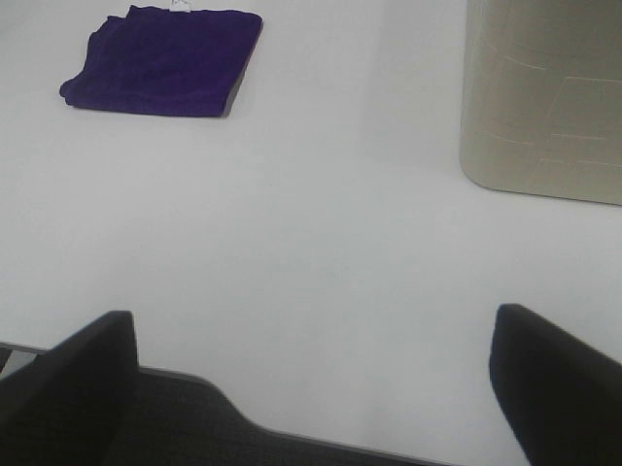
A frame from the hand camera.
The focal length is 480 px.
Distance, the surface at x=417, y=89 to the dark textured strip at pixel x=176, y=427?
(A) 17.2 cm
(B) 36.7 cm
(B)
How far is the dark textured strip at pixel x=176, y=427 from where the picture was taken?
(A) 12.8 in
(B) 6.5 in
(A)
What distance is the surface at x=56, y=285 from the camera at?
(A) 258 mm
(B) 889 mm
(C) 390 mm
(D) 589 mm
(C)
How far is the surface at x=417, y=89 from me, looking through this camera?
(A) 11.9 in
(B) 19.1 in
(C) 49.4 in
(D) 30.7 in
(B)
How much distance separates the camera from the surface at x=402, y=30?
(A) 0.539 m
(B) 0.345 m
(A)
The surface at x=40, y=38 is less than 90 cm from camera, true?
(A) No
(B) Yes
(B)
